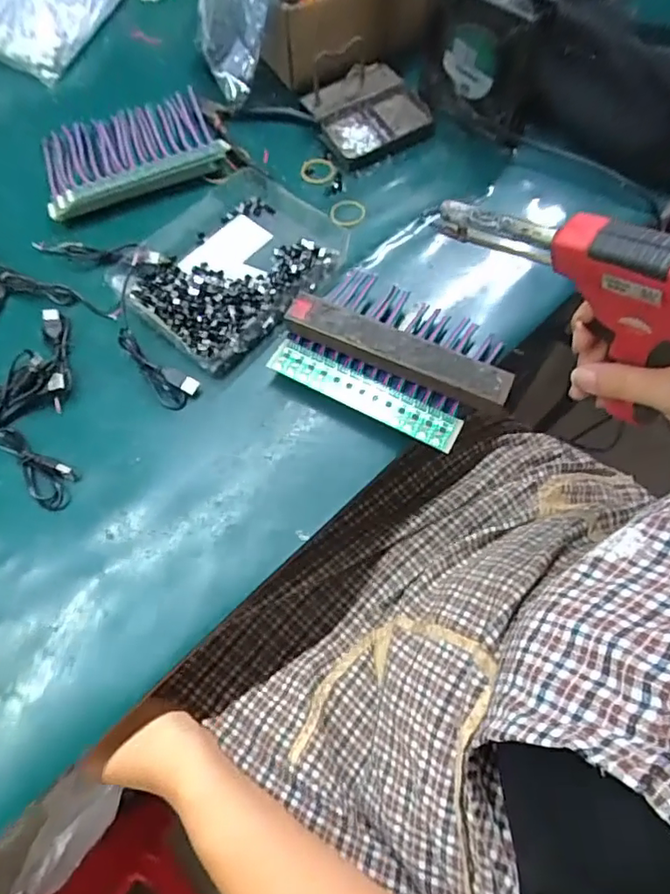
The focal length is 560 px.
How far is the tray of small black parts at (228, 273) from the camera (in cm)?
52.1
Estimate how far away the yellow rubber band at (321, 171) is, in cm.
58.5
